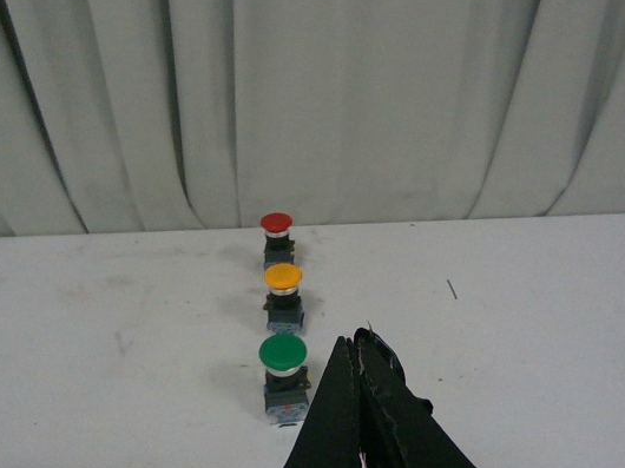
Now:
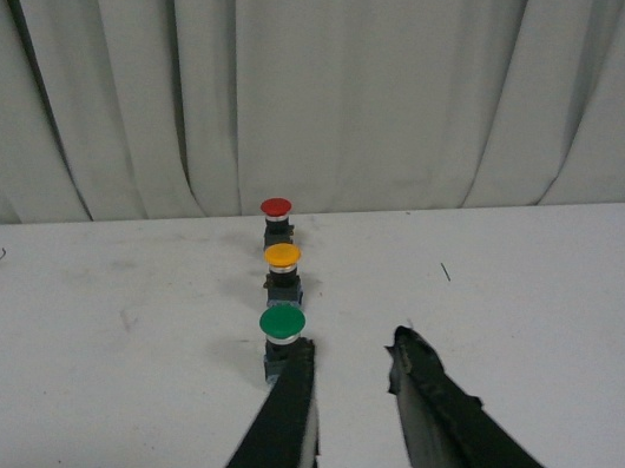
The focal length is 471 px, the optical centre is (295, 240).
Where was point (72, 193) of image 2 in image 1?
[66, 206]
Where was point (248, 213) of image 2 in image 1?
[247, 226]
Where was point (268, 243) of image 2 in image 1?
[268, 260]
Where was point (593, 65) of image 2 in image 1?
[605, 74]
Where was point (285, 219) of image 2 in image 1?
[286, 235]
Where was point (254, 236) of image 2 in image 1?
[254, 250]
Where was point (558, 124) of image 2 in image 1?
[568, 134]
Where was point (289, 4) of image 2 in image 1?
[289, 12]
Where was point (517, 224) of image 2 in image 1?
[525, 237]
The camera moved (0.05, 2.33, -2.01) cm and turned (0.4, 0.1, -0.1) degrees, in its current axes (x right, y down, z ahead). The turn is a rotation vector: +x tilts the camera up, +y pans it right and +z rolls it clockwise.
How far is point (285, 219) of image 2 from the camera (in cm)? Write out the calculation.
In image 1: (286, 235)
Lens distortion: small
Corrected for the turn = (286, 235) rotated by (-0.4, -0.1, 0.1) degrees = (285, 238)
Disparity in y = 238 - 219 = 19 px
Pixels from centre = 238 - 240 = -2 px
Depth = (focal length * move down - pixels from centre * move ahead) / disparity = (471 * 2.33 - (-2) * (-2.01)) / 19 = (1097.43 - 4.02) / 19 = 1093.41 / 19 = 57.5 cm
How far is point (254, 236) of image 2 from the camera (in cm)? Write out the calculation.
In image 1: (254, 250)
Lens distortion: small
Corrected for the turn = (254, 250) rotated by (-0.4, -0.1, 0.1) degrees = (253, 253)
Disparity in y = 253 - 236 = 17 px
Pixels from centre = 253 - 240 = 13 px
Depth = (focal length * move down - pixels from centre * move ahead) / disparity = (471 * 2.33 - 13 * (-2.01)) / 17 = (1097.43 - (-26.13)) / 17 = 1123.56 / 17 = 66.1 cm
